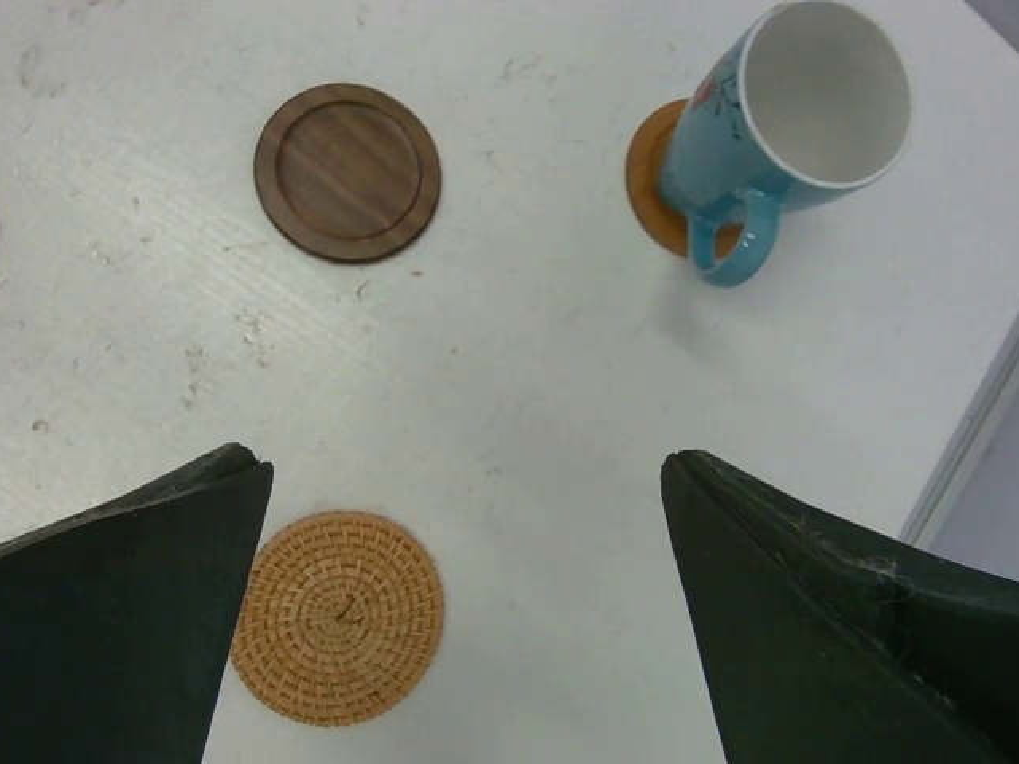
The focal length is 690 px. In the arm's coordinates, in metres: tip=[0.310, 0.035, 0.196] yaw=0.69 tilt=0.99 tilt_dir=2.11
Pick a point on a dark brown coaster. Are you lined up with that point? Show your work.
Dark brown coaster: pixel (347, 158)
Going straight down, the gripper lands at: (384, 456)
Offset right in the picture ~ -0.020 m
Offset up in the picture ~ 0.144 m
Picture right, in the arm's axes = (cos(yaw), sin(yaw)) = (cos(0.69), sin(0.69)) = (0.771, 0.637)
Picture up, in the arm's axes = (-sin(yaw), cos(yaw)) = (-0.637, 0.771)
Move = offset right * picture right + offset up * picture up = -0.020 * (0.771, 0.637) + 0.144 * (-0.637, 0.771) = (-0.107, 0.098) m
Target = tip + move = (0.310, 0.035) + (-0.107, 0.098) = (0.203, 0.133) m
Length of the move = sqrt((-0.107)**2 + 0.098**2) = 0.145 m
Lined up (within 0.02 m)? 0.145 >= 0.02, so no
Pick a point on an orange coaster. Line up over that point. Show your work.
Orange coaster: pixel (661, 222)
Going straight down, the gripper lands at: (384, 456)
Offset right in the picture ~ 0.147 m
Offset up in the picture ~ 0.125 m
Picture right, in the arm's axes = (cos(yaw), sin(yaw)) = (cos(0.69), sin(0.69)) = (0.771, 0.637)
Picture up, in the arm's axes = (-sin(yaw), cos(yaw)) = (-0.637, 0.771)
Move = offset right * picture right + offset up * picture up = 0.147 * (0.771, 0.637) + 0.125 * (-0.637, 0.771) = (0.034, 0.190) m
Target = tip + move = (0.310, 0.035) + (0.034, 0.190) = (0.344, 0.225) m
Length of the move = sqrt(0.034**2 + 0.190**2) = 0.193 m
Lined up to begin with (within 0.02 m)? 0.193 >= 0.02, so no
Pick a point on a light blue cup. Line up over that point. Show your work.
Light blue cup: pixel (796, 115)
Going straight down, the gripper lands at: (384, 456)
Offset right in the picture ~ 0.192 m
Offset up in the picture ~ 0.163 m
Picture right, in the arm's axes = (cos(yaw), sin(yaw)) = (cos(0.69), sin(0.69)) = (0.771, 0.637)
Picture up, in the arm's axes = (-sin(yaw), cos(yaw)) = (-0.637, 0.771)
Move = offset right * picture right + offset up * picture up = 0.192 * (0.771, 0.637) + 0.163 * (-0.637, 0.771) = (0.044, 0.248) m
Target = tip + move = (0.310, 0.035) + (0.044, 0.248) = (0.354, 0.283) m
Length of the move = sqrt(0.044**2 + 0.248**2) = 0.252 m
Lined up to begin with (within 0.02 m)? 0.252 >= 0.02, so no
